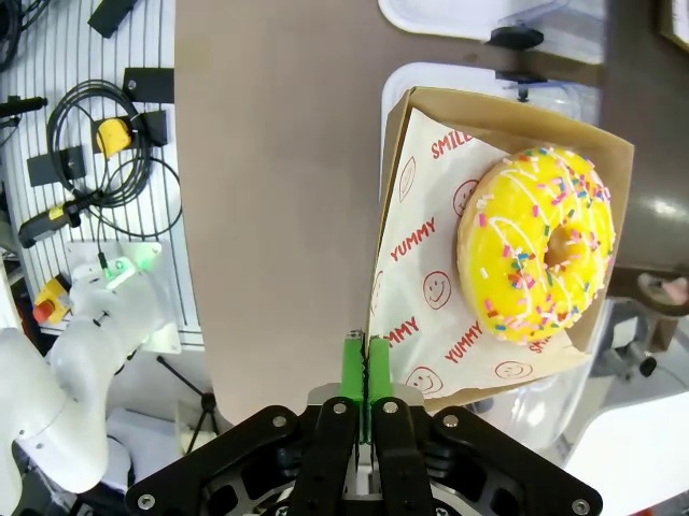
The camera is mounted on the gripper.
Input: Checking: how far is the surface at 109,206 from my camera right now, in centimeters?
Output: It's roughly 60.8 centimeters from the lens.
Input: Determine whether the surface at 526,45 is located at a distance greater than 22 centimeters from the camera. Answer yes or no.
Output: Yes
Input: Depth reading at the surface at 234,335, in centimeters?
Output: Around 55.1 centimeters.
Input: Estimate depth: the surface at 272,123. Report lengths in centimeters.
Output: It's roughly 43.4 centimeters from the lens.
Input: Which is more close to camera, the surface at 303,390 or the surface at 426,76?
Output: The surface at 426,76, I think.
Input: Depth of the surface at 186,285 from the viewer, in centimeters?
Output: That's 68.2 centimeters.
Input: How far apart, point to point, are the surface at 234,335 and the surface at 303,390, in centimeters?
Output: roughly 14.0 centimeters
